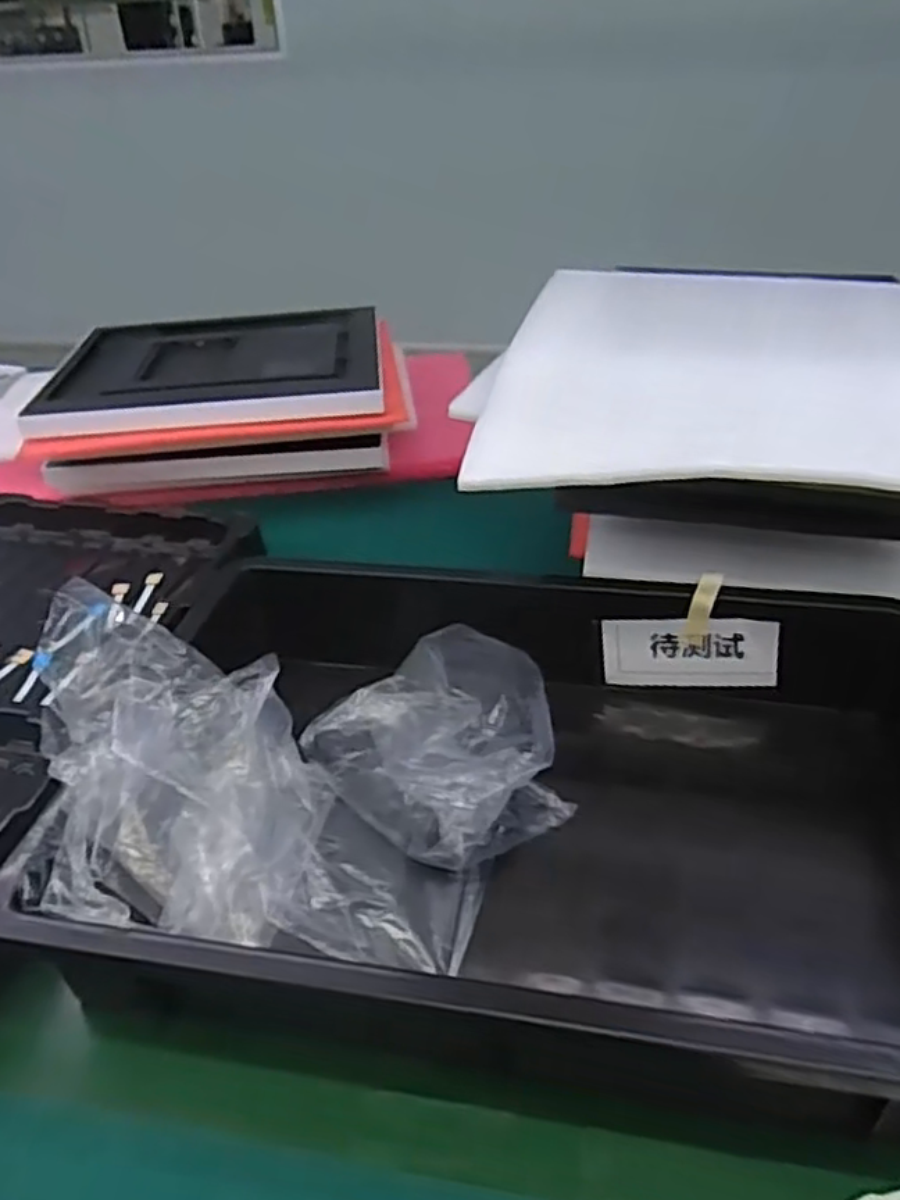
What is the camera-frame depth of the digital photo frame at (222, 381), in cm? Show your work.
Edge pixels: (22, 408), (382, 379)
Physical size parallel to the image plane ≈ 34.4 cm
Apparent size = sqrt((382 - 22)^2 + (408 - 379)^2) = 361 px
Focal length ≈ 860 px
Depth = focal length * physical size / apparent size = 860 * 34.4 / 361 = 82.0 cm
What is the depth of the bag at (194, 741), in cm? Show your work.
Edge pixels: (96, 588), (99, 922)
Physical size parallel to the image plane ≈ 16.8 cm
Apparent size = sqrt((99 - 96)^2 + (922 - 588)^2) = 334 px
Depth = focal length * physical size / apparent size = 860 * 16.8 / 334 = 43.3 cm
